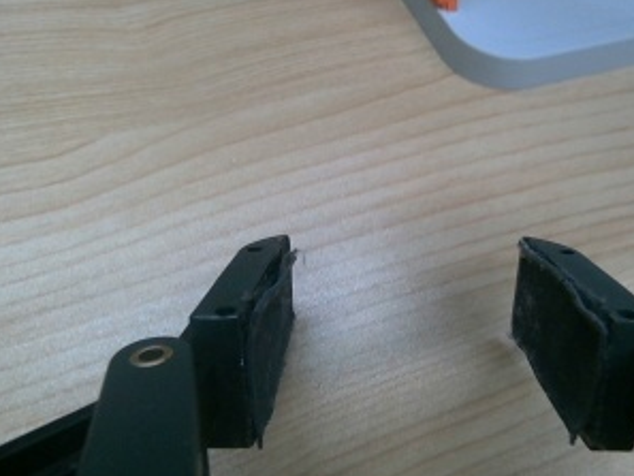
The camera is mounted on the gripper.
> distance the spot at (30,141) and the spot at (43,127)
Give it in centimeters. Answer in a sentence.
That's roughly 0.6 centimetres.
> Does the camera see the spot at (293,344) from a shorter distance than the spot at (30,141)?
yes
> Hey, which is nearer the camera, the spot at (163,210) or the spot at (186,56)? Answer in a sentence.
That would be the spot at (163,210).
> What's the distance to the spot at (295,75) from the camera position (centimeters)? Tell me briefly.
Estimated at 15.6 centimetres.
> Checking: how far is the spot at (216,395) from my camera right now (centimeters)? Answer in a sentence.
I'd say 7.3 centimetres.
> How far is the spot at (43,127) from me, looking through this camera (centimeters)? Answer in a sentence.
I'd estimate 14.7 centimetres.
